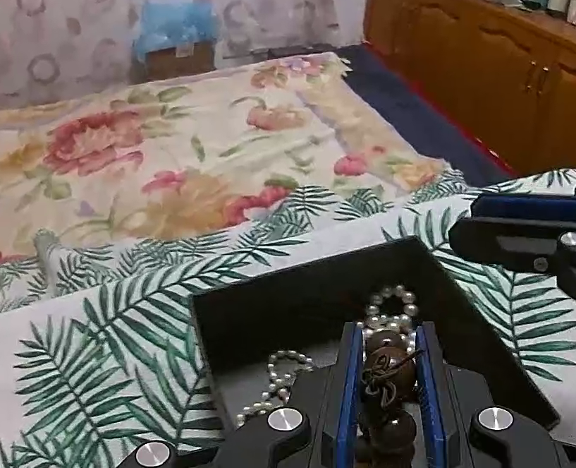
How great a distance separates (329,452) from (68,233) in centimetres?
79.0

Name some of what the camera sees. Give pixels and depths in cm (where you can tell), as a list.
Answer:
- fine silver bead chain [271, 387]
- black tray [314, 306]: 23.1 cm
- wooden cabinet [532, 73]: 122.6 cm

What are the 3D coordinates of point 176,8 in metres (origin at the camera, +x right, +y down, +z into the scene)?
(-0.539, -0.968, 1.693)

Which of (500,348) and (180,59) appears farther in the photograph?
(180,59)

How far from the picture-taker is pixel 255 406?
21.3 cm

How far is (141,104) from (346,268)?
1.049 meters

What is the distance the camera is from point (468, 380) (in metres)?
0.088

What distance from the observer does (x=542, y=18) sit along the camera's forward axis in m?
1.248

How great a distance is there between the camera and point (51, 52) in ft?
5.213

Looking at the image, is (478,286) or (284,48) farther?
(284,48)

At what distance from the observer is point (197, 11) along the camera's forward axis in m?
1.715

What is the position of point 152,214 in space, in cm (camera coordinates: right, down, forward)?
(-25.0, -3.4, 77.0)

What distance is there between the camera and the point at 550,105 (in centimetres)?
119.0

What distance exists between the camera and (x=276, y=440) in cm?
7.6

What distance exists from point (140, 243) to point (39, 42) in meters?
1.461

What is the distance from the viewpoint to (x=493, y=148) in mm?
1506

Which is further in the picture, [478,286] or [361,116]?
[361,116]

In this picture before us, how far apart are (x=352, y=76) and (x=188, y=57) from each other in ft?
2.539
